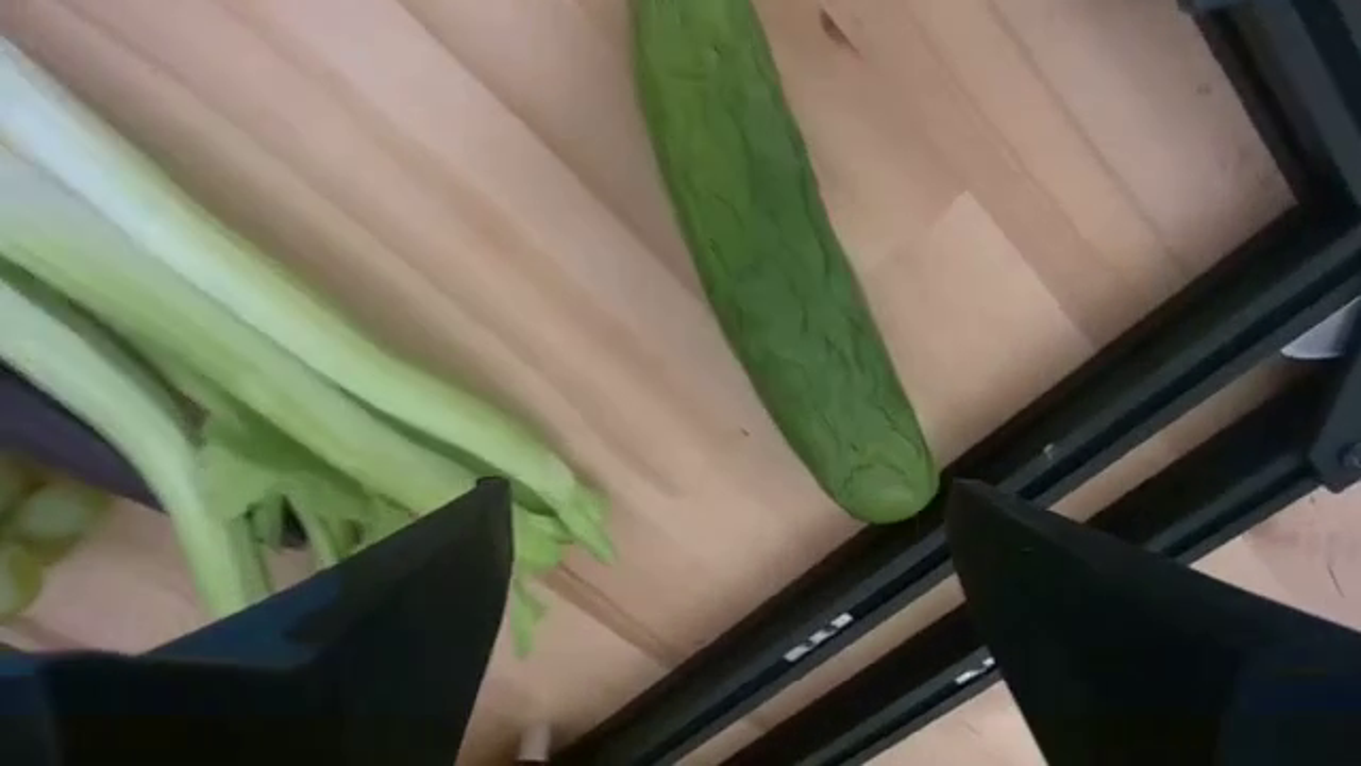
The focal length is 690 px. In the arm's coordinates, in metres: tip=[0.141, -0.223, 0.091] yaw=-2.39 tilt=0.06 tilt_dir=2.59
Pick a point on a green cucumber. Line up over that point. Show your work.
Green cucumber: pixel (777, 254)
Spot straight below the gripper: (709, 312)
Offset right in the picture ≈ 0.013 m
Offset up in the picture ≈ 0.025 m
Picture right, in the arm's axes = (cos(yaw), sin(yaw)) = (cos(-2.39), sin(-2.39)) = (-0.731, -0.683)
Picture up, in the arm's axes = (-sin(yaw), cos(yaw)) = (0.683, -0.731)
Move = offset right · picture right + offset up · picture up = 0.013 · (-0.731, -0.683) + 0.025 · (0.683, -0.731) = (0.008, -0.027) m
Goal = tip + move = (0.141, -0.223) + (0.008, -0.027) = (0.149, -0.250) m
Distance to move = √(0.008² + (-0.027)²) = 0.028 m
Lined up before the move (within 0.02 m)? 0.028 ≥ 0.02, so no
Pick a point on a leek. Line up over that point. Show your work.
Leek: pixel (254, 364)
Spot straight below the gripper: (709, 312)
Offset right in the picture ≈ -0.114 m
Offset up in the picture ≈ -0.002 m
Picture right, in the arm's axes = (cos(yaw), sin(yaw)) = (cos(-2.39), sin(-2.39)) = (-0.731, -0.683)
Picture up, in the arm's axes = (-sin(yaw), cos(yaw)) = (0.683, -0.731)
Move = offset right · picture right + offset up · picture up = -0.114 · (-0.731, -0.683) + (-0.002) · (0.683, -0.731) = (0.082, 0.079) m
Goal = tip + move = (0.141, -0.223) + (0.082, 0.079) = (0.223, -0.144) m
Distance to move = √(0.082² + 0.079²) = 0.114 m
Lined up before the move (within 0.02 m)? 0.114 ≥ 0.02, so no
